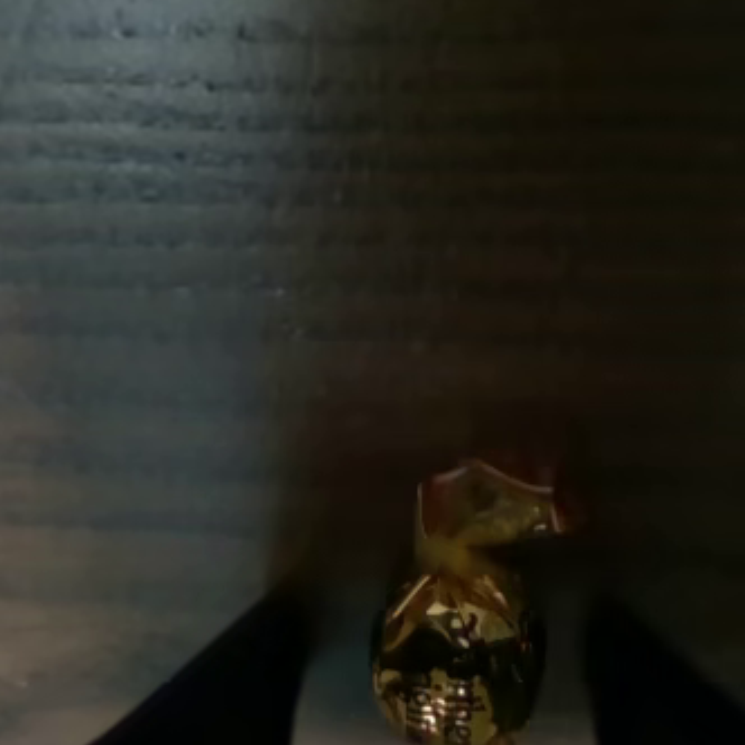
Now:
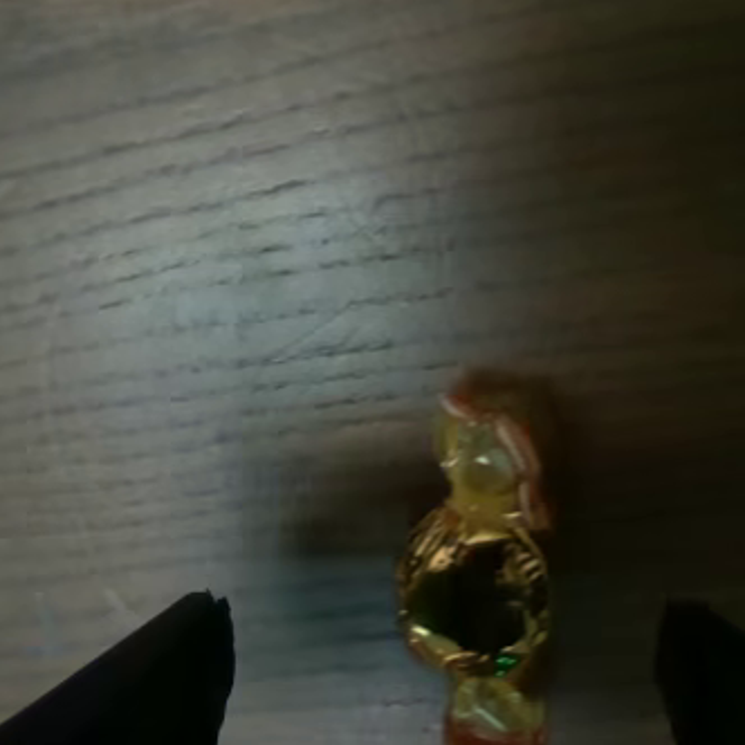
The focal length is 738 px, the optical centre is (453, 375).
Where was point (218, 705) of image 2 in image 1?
on the gripper
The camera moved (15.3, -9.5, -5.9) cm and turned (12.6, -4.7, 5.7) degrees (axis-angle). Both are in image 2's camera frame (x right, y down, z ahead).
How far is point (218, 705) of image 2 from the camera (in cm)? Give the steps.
In image 1: it moves with the camera, so can't triangulate
Estimated depth ≈ 9.3 cm
